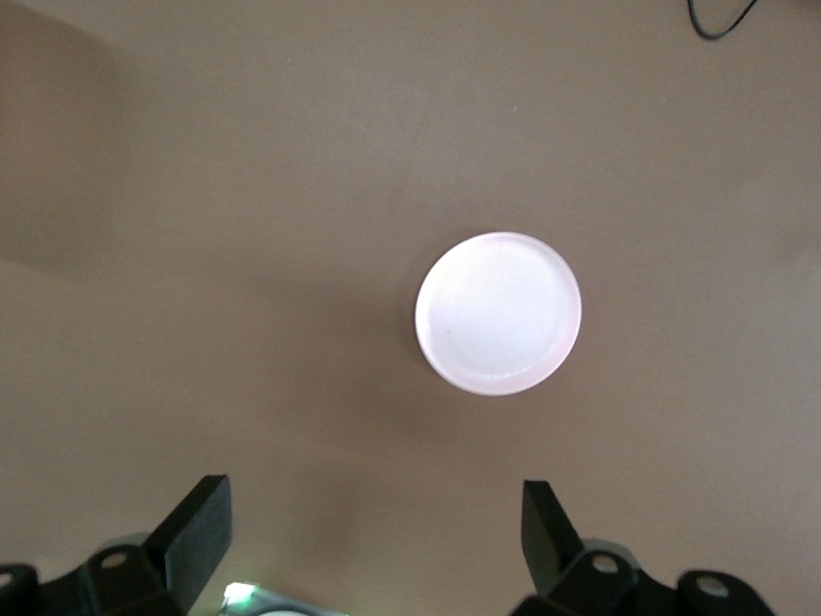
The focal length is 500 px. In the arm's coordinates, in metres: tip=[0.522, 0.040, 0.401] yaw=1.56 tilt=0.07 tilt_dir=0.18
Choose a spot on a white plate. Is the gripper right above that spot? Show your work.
White plate: at (500, 300)
Spot straight below the gripper: (395, 295)
Gap right in the picture ≈ 0.119 m
Gap up in the picture ≈ -0.008 m
Picture right, in the arm's axes = (cos(yaw), sin(yaw)) = (cos(1.56), sin(1.56)) = (0.011, 1.000)
Picture up, in the arm's axes = (-sin(yaw), cos(yaw)) = (-1.000, 0.011)
Move = gap right × picture right + gap up × picture up = 0.119 × (0.011, 1.000) + (-0.008) × (-1.000, 0.011) = (0.009, 0.119) m
Goal = tip + move = (0.522, 0.040) + (0.009, 0.119) = (0.531, 0.159) m
Distance to move = √(0.009² + 0.119²) = 0.119 m
Lined up (within 0.02 m)? 0.119 ≥ 0.02, so no
